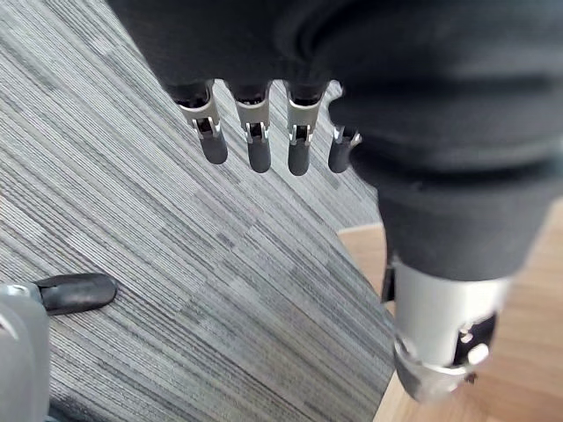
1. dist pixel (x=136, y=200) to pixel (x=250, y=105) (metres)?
roughly 0.516 metres
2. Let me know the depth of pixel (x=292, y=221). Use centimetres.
71.4 centimetres, roughly.
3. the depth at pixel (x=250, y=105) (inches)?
The depth is 4.9 inches.
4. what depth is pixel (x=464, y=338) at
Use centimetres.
Roughly 9.1 centimetres.
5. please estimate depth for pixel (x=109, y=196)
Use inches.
Roughly 20.7 inches from the viewpoint.
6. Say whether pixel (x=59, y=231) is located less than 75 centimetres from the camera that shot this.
Yes
